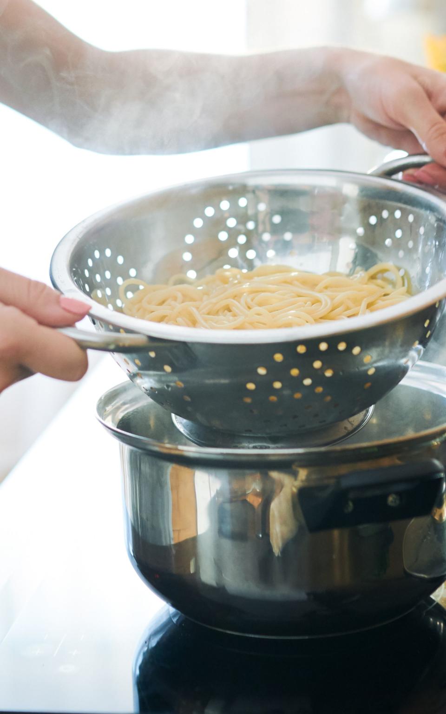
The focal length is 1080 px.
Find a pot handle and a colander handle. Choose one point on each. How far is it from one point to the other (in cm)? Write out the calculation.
Pot handle: pixel (373, 495), depth ≈ 62.2 cm
Colander handle: pixel (108, 340), depth ≈ 60.8 cm
Gap in the image plane ≈ 17.5 cm
Depth gap = 62.2 − 60.8 = 1.4 cm
Straight-line distance = √(gap in the image plane² + depth gap²) = √(17.5² + 1.4²) = 17.6 cm
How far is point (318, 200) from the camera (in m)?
0.834
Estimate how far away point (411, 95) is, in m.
0.862
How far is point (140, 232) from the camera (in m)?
0.796
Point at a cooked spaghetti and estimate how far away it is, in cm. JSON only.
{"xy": [263, 297], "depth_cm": 78.7}
